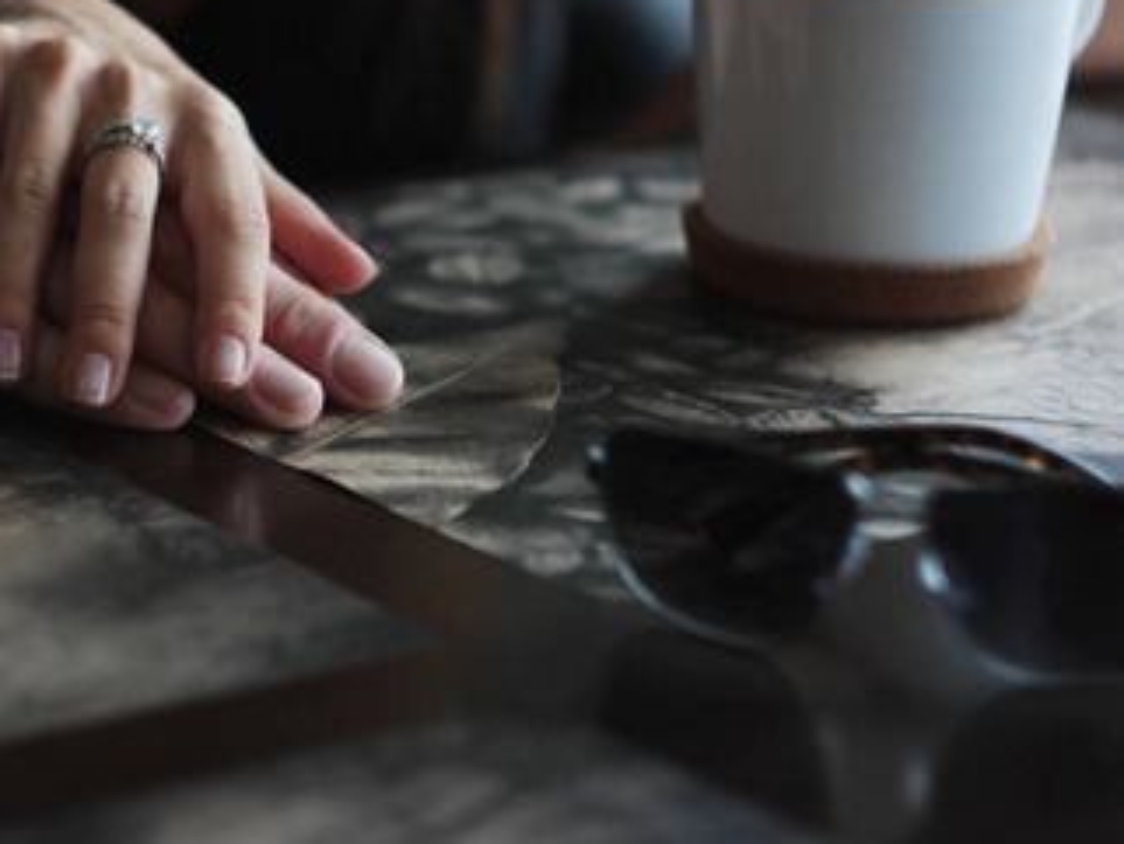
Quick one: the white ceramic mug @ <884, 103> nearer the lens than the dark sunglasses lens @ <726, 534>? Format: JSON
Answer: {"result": false}
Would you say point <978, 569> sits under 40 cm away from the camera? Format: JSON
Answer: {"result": false}
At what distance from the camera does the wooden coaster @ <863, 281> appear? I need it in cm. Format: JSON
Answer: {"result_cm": 65.7}
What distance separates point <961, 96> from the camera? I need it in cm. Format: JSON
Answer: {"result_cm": 64.2}
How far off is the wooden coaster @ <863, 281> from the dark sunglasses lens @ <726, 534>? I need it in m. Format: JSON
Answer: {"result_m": 0.169}
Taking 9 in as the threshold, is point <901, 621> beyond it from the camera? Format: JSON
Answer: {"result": true}
